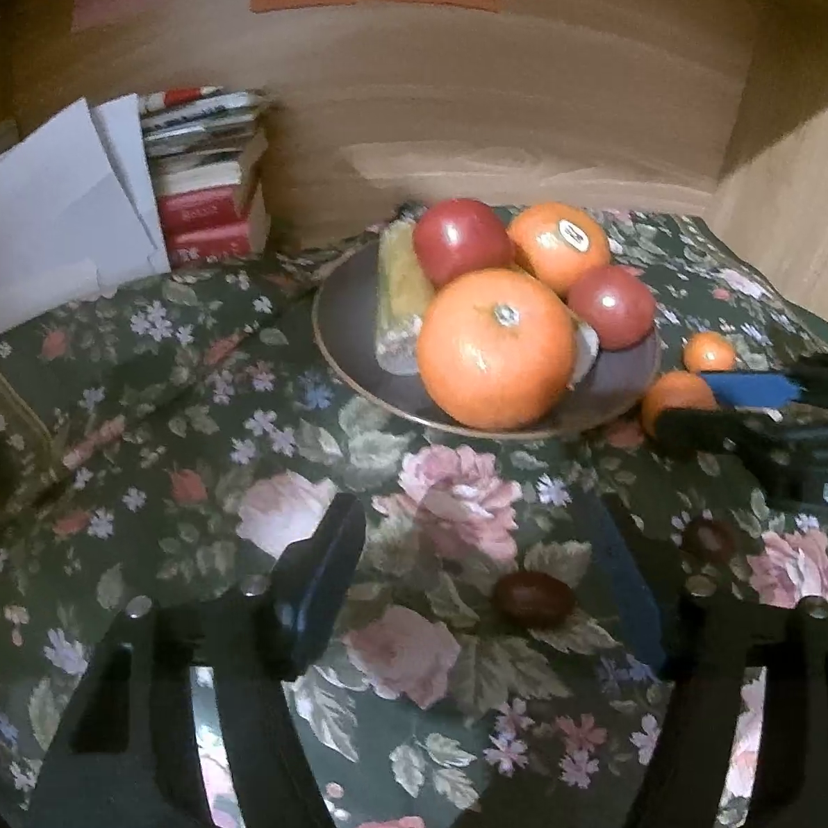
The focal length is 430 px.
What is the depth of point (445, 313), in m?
0.154
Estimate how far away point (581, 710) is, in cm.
10.2
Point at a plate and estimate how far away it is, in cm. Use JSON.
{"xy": [345, 307], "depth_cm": 22.6}
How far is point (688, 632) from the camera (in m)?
0.061
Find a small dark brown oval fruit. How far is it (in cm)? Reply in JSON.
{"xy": [531, 599], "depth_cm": 12.4}
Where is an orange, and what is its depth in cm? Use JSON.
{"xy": [496, 345], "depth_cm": 14.7}
